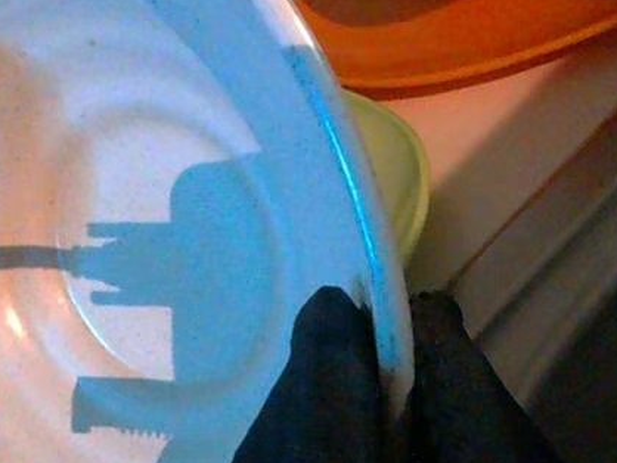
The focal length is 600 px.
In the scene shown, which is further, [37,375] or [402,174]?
[402,174]

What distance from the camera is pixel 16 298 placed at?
0.510 feet

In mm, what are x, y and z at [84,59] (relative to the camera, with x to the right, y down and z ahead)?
(-45, -35, 125)

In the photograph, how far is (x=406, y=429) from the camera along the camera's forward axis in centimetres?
7.0

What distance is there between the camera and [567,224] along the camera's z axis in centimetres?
16.2

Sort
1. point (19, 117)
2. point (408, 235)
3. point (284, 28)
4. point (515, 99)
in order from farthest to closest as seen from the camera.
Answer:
point (515, 99)
point (408, 235)
point (19, 117)
point (284, 28)

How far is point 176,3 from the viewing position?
0.097 meters

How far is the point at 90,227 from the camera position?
14.4 centimetres

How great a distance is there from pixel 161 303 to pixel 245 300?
0.024 meters

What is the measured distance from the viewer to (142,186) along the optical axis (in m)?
0.133

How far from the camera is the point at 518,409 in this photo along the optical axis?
0.216 ft

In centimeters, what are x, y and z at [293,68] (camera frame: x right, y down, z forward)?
(-0.2, -1.9, 6.9)

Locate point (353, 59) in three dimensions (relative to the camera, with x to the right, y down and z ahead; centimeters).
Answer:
(1.9, -7.3, 25.6)

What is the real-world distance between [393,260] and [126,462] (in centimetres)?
10.8

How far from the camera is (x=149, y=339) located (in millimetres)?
143

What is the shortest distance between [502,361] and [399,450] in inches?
3.32

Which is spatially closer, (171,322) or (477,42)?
(171,322)

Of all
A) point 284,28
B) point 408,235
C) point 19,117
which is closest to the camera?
point 284,28

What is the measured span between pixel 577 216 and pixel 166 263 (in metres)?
0.111

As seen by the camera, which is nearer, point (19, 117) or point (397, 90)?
point (19, 117)

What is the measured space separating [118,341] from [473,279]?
9.5 cm

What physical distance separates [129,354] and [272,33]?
102 millimetres

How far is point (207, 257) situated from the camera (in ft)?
0.426
